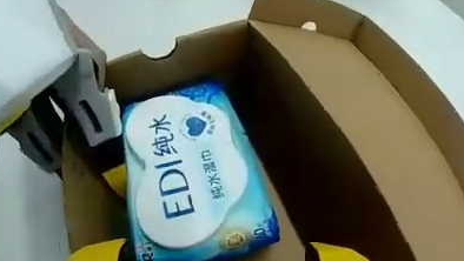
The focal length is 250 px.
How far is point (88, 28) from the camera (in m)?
0.384
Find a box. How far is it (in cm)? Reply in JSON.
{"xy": [376, 167], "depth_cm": 11.2}
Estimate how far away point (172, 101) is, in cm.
18.3
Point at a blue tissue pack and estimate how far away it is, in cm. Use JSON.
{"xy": [198, 205], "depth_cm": 13.9}
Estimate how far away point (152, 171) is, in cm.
15.2
